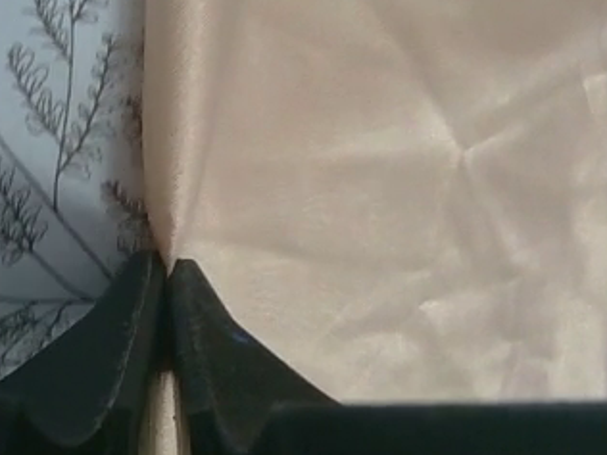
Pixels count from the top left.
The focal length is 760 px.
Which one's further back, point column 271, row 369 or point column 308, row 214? point column 308, row 214
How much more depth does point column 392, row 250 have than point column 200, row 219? 4.8 cm
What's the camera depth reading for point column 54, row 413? 7.2 cm
